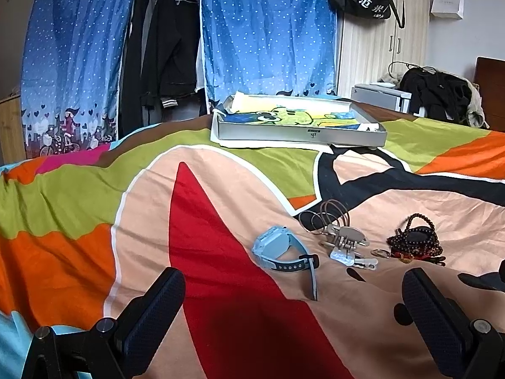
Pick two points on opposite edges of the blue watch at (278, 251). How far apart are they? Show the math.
Actual size ~ 8.3 cm
Edge pixels: (257, 237), (316, 276)
Size in pixels = sqrt((316 - 257)**2 + (276 - 237)**2) = 71 px
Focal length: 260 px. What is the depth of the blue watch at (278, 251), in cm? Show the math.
Distance = focal length * actual size / size in pixels = 260 * 8.3 / 71 = 30.4 cm
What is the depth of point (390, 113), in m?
0.750
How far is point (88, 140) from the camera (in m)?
0.882
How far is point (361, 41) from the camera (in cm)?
118.4
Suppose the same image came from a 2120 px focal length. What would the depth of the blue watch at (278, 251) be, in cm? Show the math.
Distance = focal length * actual size / size in pixels = 2120 * 8.3 / 71 = 247.8 cm
